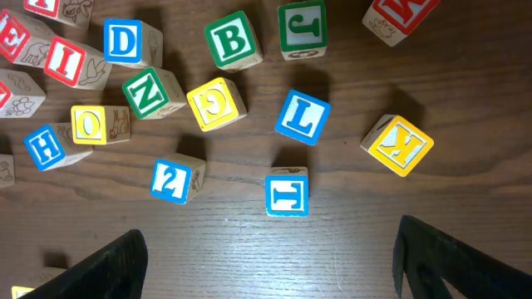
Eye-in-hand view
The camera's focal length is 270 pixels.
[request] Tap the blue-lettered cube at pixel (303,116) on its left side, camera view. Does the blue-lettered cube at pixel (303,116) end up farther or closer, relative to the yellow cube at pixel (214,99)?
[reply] Farther.
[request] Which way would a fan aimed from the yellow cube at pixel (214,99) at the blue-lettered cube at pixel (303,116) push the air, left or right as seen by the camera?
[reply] Right.
